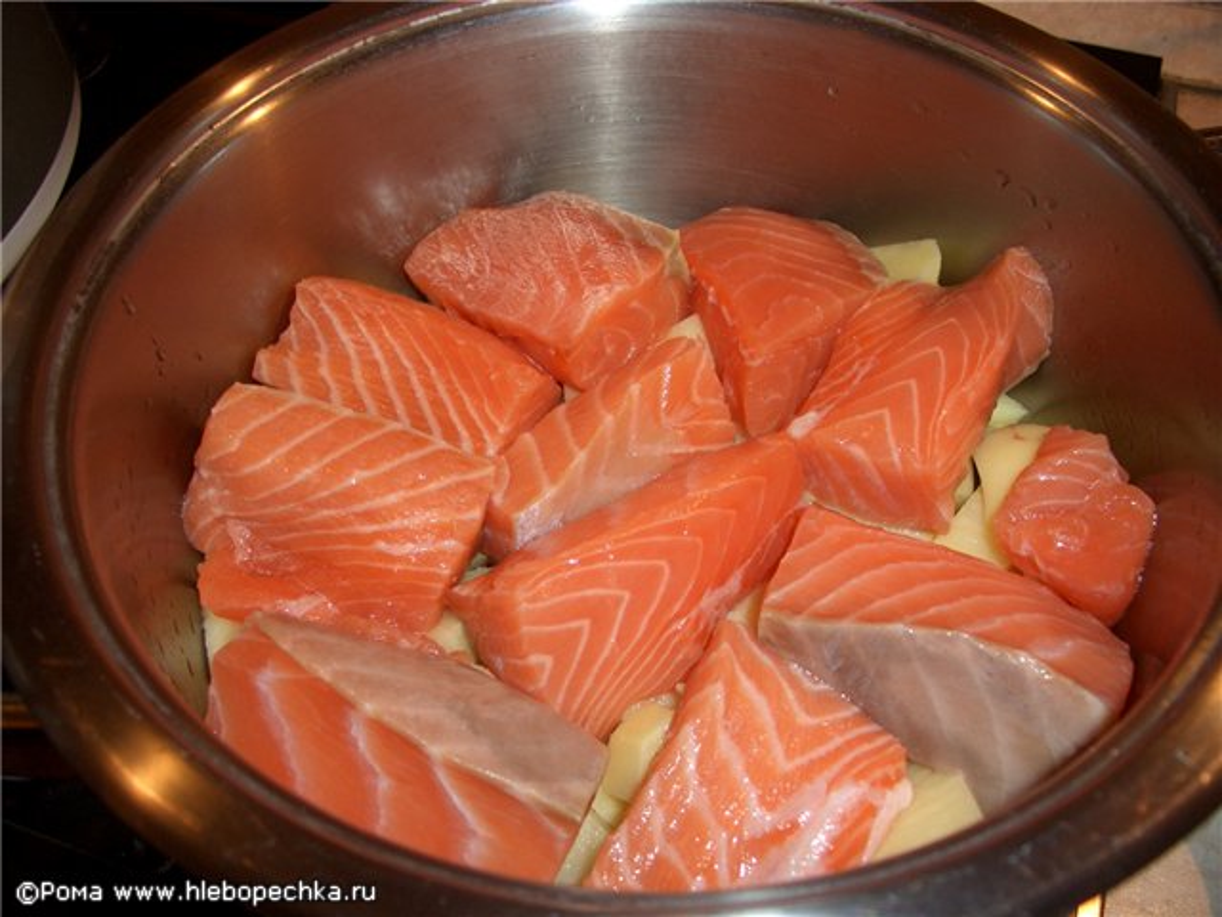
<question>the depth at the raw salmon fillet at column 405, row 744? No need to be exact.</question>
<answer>349 millimetres.</answer>
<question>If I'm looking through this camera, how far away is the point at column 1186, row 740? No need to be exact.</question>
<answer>313 millimetres.</answer>
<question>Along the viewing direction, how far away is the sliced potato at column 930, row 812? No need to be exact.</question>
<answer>364 millimetres.</answer>
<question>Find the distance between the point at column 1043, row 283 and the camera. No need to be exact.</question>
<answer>428 millimetres.</answer>
